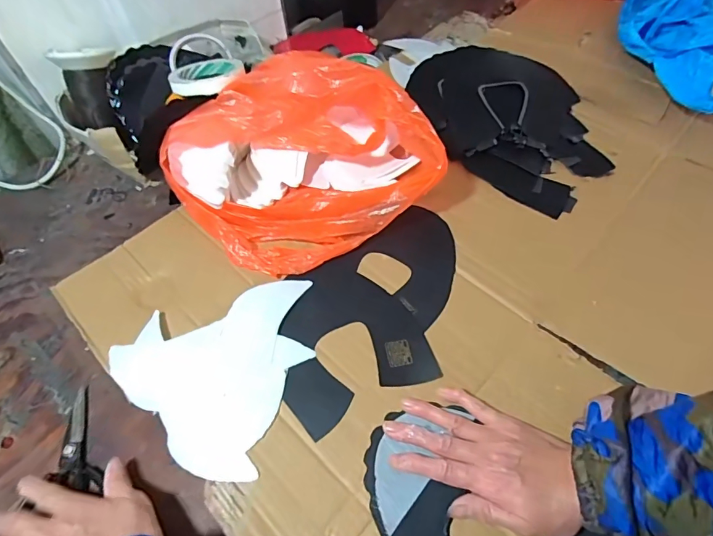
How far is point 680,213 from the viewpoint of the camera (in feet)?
1.863

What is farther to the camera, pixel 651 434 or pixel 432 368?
pixel 432 368

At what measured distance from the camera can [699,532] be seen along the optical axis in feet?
1.027

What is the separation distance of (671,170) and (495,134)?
0.248m

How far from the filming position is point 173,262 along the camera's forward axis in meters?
0.553

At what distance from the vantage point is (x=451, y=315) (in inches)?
19.43

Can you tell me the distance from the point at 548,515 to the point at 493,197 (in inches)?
15.11

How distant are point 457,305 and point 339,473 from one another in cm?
22.2

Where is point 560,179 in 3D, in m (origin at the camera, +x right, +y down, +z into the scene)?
(0.287, -0.124, 0.607)

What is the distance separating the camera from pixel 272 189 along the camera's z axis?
0.578m

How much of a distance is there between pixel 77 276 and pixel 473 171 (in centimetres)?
54.1

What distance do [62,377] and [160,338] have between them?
0.118m

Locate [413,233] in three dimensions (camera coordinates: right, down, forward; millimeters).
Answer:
(73, -45, 557)

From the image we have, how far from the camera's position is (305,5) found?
1.484 meters

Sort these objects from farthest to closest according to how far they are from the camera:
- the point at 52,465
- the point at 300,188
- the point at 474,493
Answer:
the point at 300,188 > the point at 52,465 > the point at 474,493

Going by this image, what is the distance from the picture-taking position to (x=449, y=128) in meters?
0.622

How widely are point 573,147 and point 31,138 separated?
1.105 m

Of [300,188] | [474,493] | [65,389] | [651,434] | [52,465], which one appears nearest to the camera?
[651,434]

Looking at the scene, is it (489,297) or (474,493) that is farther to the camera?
(489,297)

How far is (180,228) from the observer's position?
22.89 inches

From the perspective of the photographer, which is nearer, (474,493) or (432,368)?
(474,493)

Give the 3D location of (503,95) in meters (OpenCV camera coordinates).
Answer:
(0.217, -0.254, 0.637)

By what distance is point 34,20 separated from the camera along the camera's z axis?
1.937 ft
